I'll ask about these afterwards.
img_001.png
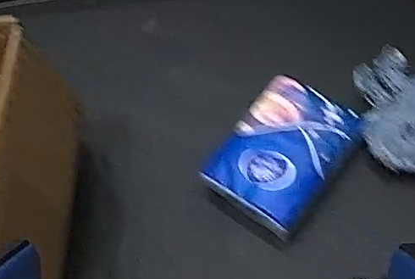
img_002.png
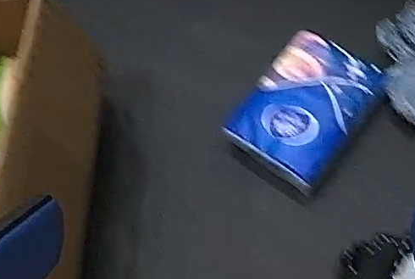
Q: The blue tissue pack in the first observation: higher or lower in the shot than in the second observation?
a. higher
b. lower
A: b
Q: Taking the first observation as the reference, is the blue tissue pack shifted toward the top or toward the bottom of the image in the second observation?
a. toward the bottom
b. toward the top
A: b
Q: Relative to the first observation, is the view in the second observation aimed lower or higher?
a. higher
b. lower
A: b
